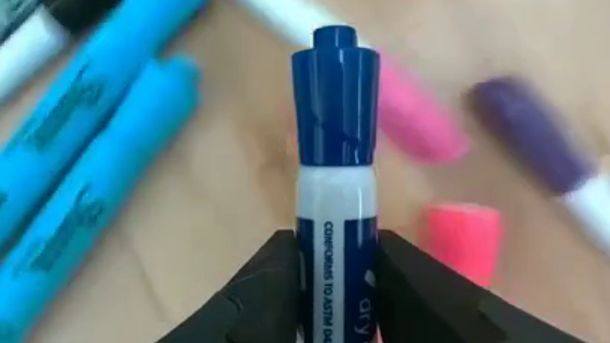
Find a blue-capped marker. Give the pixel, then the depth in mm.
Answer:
(334,175), 93 mm

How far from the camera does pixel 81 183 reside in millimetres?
133

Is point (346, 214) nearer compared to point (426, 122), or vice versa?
point (346, 214)

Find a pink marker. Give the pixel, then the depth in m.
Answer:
[415, 113], 0.137 m

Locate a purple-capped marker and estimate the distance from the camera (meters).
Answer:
[586,190], 0.135 meters

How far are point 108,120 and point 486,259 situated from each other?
0.11m

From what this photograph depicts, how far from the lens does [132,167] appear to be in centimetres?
13.5

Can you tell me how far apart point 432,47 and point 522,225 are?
59 mm

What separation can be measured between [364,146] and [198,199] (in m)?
0.07

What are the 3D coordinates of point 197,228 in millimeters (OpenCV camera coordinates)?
(-33, 18, 149)

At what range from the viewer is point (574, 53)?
0.468 feet

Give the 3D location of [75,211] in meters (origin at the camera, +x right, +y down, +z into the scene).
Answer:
(-0.064, 0.011, 0.134)

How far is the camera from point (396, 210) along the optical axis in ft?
0.48

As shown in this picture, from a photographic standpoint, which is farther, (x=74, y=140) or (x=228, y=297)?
(x=74, y=140)

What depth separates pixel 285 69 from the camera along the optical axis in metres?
0.15

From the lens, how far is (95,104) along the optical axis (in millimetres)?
134

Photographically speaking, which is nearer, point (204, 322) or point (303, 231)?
point (204, 322)

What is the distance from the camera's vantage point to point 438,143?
0.462 feet

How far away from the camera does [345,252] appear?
0.300 feet
